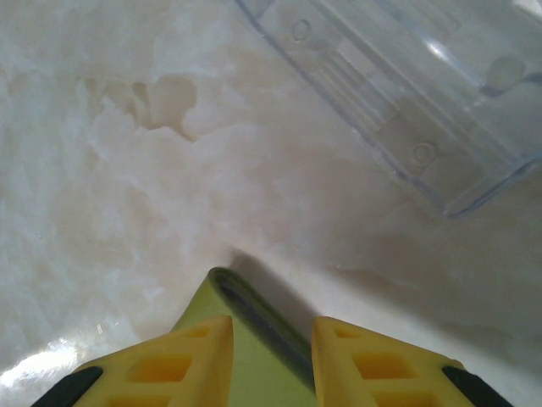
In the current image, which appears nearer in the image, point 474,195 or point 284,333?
point 474,195

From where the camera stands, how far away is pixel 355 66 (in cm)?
11.3

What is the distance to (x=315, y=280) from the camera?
0.126 metres

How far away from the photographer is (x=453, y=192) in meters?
0.103

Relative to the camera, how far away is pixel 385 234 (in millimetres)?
114

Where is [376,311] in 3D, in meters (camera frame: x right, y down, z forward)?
(0.037, 0.037, 0.117)

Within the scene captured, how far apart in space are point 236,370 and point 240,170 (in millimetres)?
78

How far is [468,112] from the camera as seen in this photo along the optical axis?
0.327ft

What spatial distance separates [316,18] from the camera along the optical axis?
11.8cm

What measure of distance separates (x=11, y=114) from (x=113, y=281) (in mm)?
131

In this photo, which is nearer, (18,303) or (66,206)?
(66,206)

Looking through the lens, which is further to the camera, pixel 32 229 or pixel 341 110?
pixel 32 229

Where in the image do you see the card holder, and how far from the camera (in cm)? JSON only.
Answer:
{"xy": [222, 298], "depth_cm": 12.7}

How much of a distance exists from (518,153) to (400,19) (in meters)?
0.055

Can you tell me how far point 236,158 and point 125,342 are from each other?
12.0cm

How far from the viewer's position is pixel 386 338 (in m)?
0.075

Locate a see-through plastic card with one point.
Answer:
(406, 76)

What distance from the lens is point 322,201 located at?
0.123 meters

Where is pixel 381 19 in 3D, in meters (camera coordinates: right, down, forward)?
(0.036, -0.062, 0.108)
